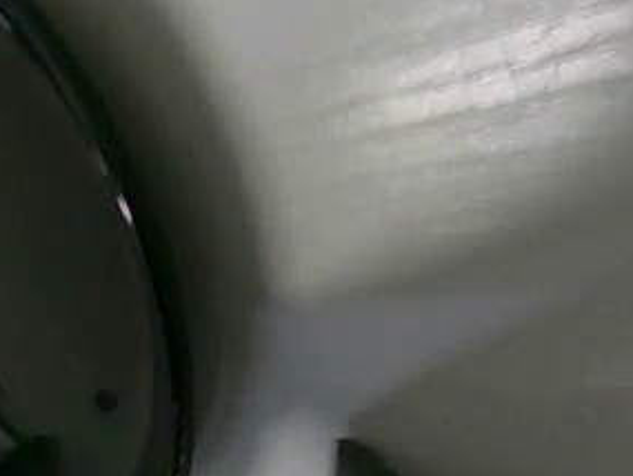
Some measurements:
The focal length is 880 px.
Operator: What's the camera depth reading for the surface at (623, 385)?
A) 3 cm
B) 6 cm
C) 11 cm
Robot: C
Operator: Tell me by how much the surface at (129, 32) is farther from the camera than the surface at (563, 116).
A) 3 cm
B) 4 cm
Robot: B
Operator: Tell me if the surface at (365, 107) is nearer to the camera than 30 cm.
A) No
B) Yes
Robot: B
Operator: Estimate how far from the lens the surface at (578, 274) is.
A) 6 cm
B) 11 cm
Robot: B
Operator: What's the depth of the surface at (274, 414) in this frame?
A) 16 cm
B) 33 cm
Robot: A
